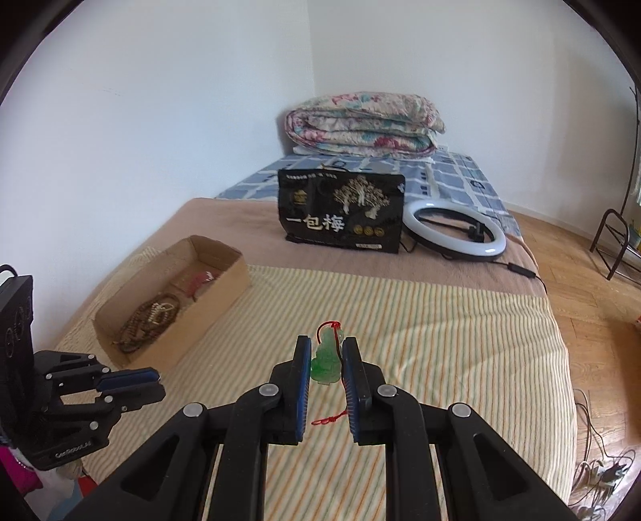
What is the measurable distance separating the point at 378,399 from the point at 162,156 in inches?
31.58

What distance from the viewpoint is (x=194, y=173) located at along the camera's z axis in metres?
0.698

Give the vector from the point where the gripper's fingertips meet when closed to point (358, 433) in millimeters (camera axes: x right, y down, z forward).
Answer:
(10, 10, -65)

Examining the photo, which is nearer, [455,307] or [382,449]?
[382,449]

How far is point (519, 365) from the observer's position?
239 millimetres

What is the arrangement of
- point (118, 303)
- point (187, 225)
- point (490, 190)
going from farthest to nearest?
point (490, 190), point (187, 225), point (118, 303)

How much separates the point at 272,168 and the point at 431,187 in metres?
0.683

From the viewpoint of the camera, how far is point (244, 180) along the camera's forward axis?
36.37 inches

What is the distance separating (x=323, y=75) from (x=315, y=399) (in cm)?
171.5

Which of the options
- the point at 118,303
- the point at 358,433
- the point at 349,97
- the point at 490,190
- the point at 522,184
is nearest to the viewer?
the point at 358,433

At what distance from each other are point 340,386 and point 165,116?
818 mm

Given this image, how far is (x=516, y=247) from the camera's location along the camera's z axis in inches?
17.44

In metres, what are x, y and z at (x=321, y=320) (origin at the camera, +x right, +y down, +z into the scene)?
(-0.001, 0.058, 0.339)

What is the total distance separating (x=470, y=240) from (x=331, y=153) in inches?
33.62

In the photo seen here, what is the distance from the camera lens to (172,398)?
251 mm

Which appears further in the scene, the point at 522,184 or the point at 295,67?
the point at 522,184

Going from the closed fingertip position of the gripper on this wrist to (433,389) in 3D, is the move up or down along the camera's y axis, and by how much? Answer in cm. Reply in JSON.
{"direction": "down", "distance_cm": 9.3}

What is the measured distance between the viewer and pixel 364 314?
340mm

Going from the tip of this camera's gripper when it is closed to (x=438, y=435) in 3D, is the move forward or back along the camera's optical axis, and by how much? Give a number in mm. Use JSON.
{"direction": "back", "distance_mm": 69}

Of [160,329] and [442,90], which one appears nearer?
[160,329]

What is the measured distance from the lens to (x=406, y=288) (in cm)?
36.8

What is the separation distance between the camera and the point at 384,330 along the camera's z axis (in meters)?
0.316

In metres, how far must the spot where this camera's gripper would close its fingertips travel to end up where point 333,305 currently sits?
0.228

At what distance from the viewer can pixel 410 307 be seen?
342 millimetres

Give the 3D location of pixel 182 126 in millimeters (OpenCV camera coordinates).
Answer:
(-445, -482, 581)

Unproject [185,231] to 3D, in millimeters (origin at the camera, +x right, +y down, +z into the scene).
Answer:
(-368, -127, 582)

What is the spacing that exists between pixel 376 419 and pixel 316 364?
0.054m
